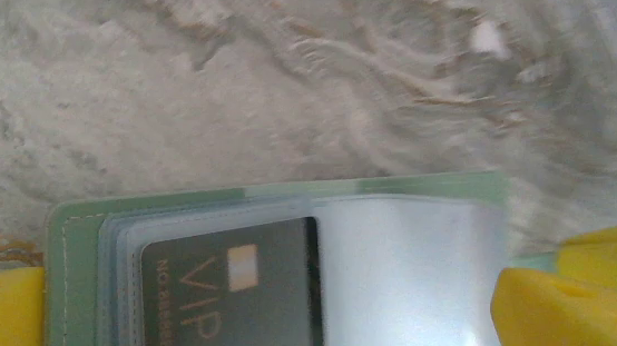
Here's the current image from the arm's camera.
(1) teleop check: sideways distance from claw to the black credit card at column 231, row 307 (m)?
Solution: Left: 0.010 m.
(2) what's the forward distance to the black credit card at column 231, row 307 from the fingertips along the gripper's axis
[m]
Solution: 0.008 m.
